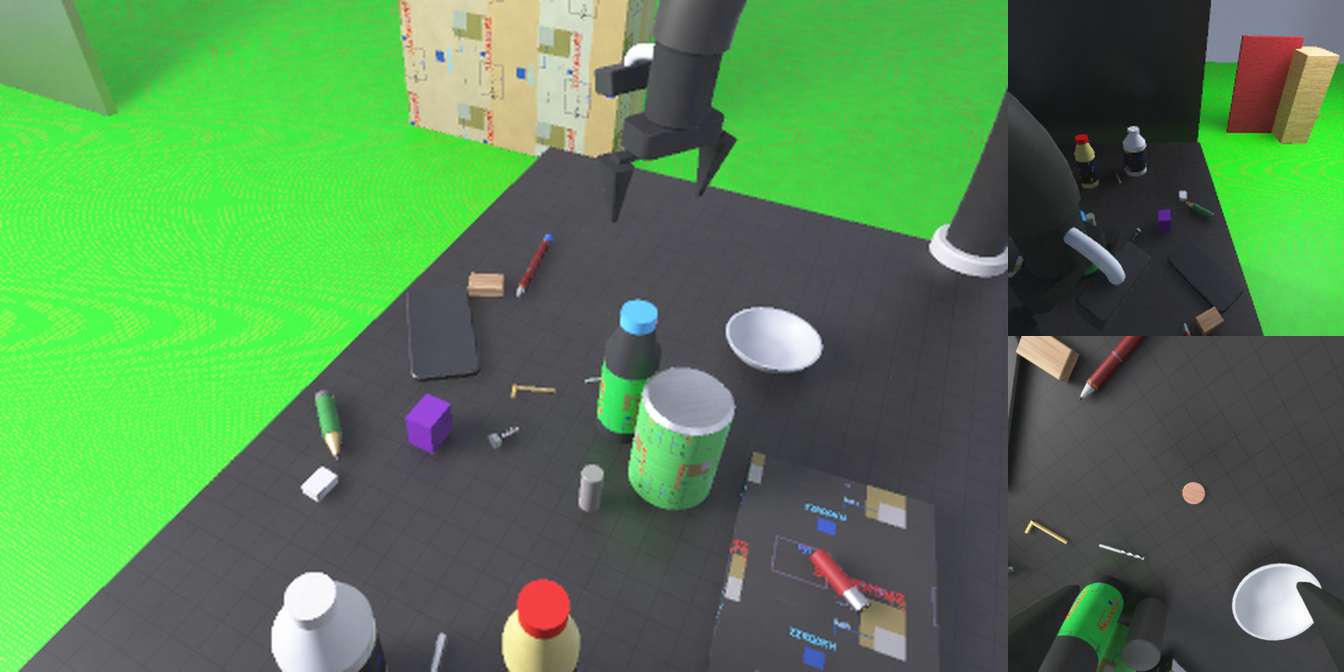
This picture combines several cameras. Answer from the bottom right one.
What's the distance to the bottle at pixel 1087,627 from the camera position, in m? 0.215 meters.
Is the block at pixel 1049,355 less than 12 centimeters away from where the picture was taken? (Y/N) N
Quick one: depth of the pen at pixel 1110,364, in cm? The camera is 21.5 centimeters from the pen at pixel 1110,364.
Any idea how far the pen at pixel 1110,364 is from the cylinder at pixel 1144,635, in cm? Close to 25.2 centimeters.
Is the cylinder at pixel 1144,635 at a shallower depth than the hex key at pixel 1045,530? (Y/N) Y
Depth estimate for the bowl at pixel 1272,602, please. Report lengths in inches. Approximately 10.8 inches.
